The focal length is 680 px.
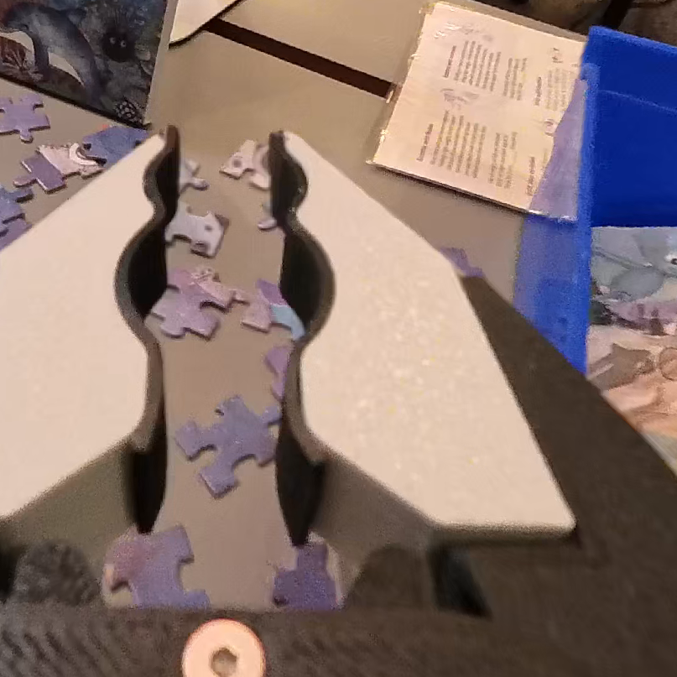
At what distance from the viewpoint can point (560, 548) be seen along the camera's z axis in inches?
2.81

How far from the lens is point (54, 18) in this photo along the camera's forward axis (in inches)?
12.66

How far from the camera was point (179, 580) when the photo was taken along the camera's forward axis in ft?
0.74

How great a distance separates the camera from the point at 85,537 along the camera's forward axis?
0.07 meters

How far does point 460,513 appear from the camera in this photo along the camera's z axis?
7.2 cm

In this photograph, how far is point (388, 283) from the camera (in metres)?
0.10

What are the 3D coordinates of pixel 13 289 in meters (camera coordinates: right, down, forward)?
(-0.044, -0.007, 0.085)

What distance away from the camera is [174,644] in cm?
5.6

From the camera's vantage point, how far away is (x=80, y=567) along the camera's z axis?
0.202 feet

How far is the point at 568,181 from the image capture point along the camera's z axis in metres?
0.24

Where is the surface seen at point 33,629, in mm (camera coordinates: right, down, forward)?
(-24, 22, 54)

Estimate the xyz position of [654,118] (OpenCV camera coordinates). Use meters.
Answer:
(0.137, -0.100, 0.309)
